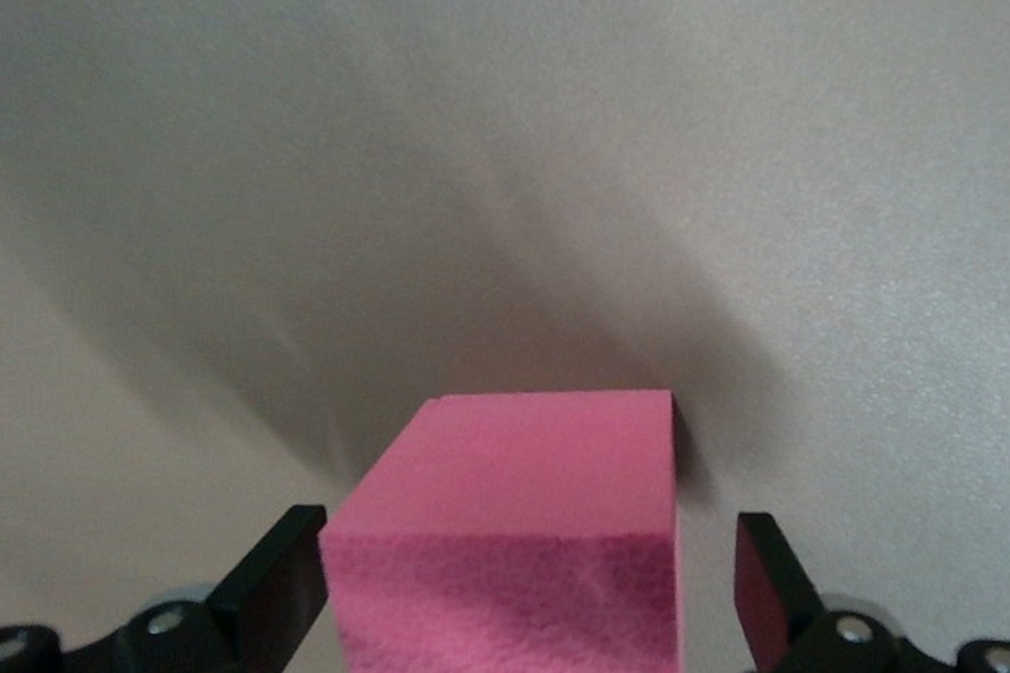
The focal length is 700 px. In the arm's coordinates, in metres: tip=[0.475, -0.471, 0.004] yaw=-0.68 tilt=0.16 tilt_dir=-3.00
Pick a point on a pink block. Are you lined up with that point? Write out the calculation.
Pink block: pixel (520, 564)
Going straight down, the gripper lands at: (541, 521)
Gap right in the image: about 0.008 m (measured in the arm's xy plane; from this camera angle, the point appears left of the landing spot)
Gap up in the image: about 0.028 m (measured in the arm's xy plane; from this camera angle, the point appears below the landing spot)
Image right, in the arm's axes = (cos(yaw), sin(yaw)) = (cos(-0.68), sin(-0.68)) = (0.778, -0.629)
Image up, in the arm's axes = (-sin(yaw), cos(yaw)) = (0.629, 0.778)
Move = gap right * image right + gap up * image up = 0.008 * (0.778, -0.629) + 0.028 * (0.629, 0.778) = (0.024, 0.017) m
Target = tip + move = (0.475, -0.471) + (0.024, 0.017) = (0.499, -0.454) m
Length of the move = sqrt(0.024^2 + 0.017^2) = 0.029 m
Lined up (within 0.02 m)? 0.029 >= 0.02, so no
